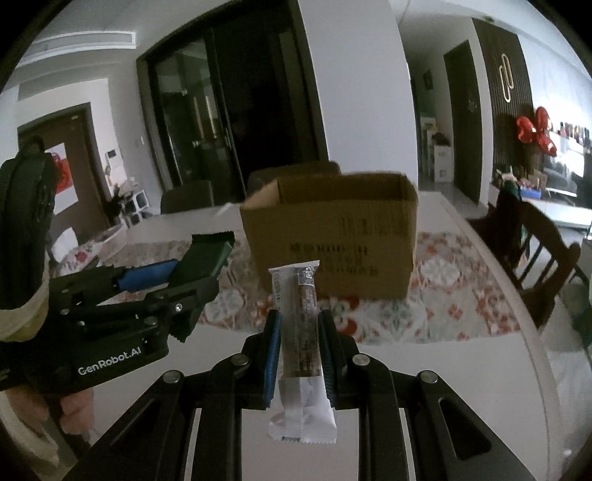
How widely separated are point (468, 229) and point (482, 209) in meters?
2.428

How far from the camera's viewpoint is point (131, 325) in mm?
73

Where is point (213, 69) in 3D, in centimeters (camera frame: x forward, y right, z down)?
(124.2, -67.2, -145.1)

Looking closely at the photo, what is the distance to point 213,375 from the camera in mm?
68

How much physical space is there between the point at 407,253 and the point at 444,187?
134.80 inches

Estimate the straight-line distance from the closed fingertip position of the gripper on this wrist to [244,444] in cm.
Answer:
17.1

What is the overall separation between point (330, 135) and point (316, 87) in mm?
336

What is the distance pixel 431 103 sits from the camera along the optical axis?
2.895 metres

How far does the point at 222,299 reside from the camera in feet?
1.243

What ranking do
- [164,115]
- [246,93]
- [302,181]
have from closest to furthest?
1. [302,181]
2. [246,93]
3. [164,115]

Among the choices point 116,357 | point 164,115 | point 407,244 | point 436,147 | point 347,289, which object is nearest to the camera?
point 116,357

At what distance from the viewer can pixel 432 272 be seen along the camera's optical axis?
341 millimetres

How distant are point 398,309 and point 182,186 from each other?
41.62 inches

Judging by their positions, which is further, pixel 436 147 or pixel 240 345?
pixel 436 147

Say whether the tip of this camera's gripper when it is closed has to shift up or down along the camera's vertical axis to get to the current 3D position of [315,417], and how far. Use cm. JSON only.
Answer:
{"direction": "down", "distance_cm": 4.5}

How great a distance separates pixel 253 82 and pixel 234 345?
1.769 metres

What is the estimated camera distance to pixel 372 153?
4.306ft

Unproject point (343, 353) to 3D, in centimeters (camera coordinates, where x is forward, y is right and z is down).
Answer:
(8.5, 1.7, 3.9)

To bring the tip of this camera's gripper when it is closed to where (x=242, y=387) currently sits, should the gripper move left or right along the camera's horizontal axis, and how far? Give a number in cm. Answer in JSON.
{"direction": "left", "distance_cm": 2.1}

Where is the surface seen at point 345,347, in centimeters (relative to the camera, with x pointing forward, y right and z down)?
(8.8, 1.9, 3.8)

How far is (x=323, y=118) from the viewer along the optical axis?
1255 millimetres

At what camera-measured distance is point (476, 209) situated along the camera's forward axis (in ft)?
6.848

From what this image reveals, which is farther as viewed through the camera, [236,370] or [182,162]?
[182,162]

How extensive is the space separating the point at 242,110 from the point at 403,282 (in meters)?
1.734

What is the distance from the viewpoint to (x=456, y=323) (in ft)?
0.804

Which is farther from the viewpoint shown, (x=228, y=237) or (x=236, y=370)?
(x=228, y=237)

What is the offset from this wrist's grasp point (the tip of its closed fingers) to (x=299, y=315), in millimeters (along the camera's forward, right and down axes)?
(-8, -1, -3)
